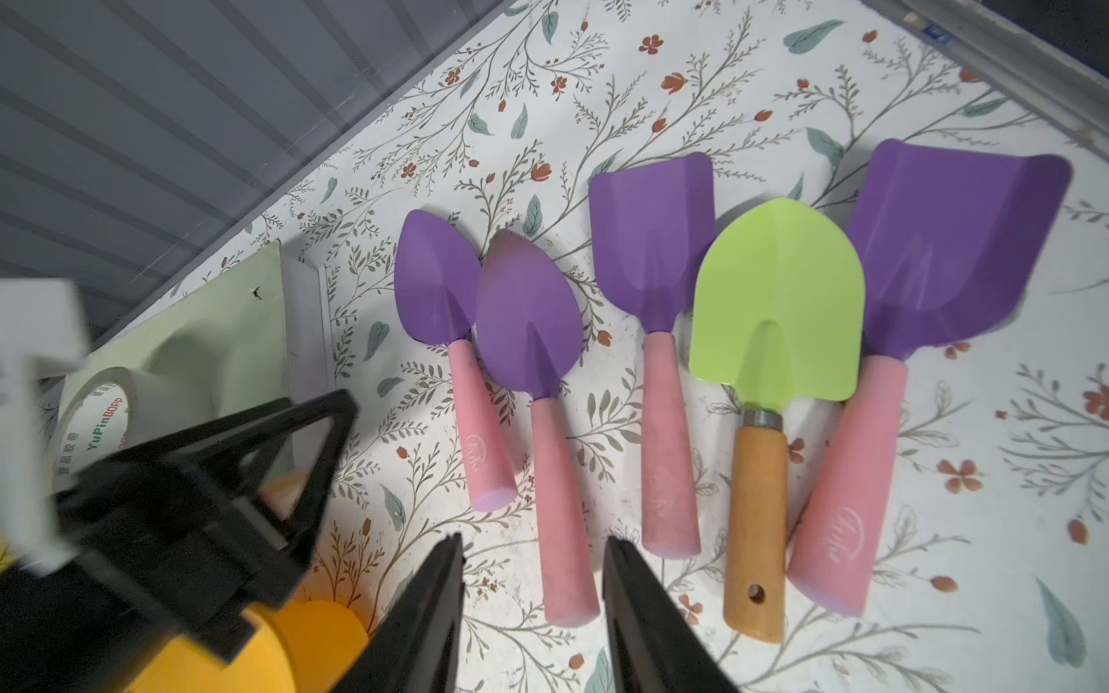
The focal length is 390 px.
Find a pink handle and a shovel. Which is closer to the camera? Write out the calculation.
Pink handle: pixel (841, 523), depth ≈ 15.5 cm
Shovel: pixel (780, 282), depth ≈ 20.3 cm
Comparison: 15.5 < 20.3
Closer: pink handle
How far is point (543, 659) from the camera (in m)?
0.204
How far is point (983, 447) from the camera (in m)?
0.168
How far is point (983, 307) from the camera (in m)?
0.174
